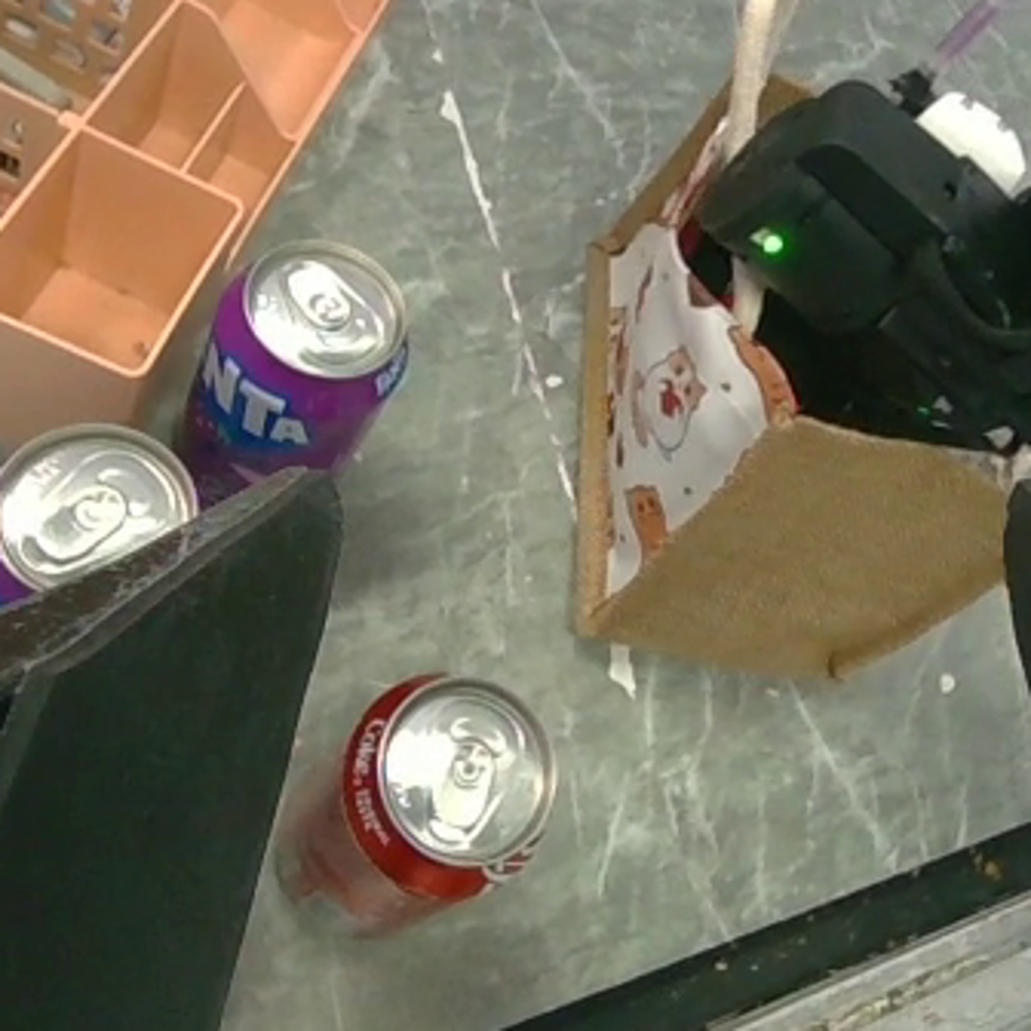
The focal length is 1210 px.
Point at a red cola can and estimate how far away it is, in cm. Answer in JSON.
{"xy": [428, 817], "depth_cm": 33.3}
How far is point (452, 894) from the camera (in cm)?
34.0
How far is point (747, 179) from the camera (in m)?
0.391
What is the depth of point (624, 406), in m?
0.506
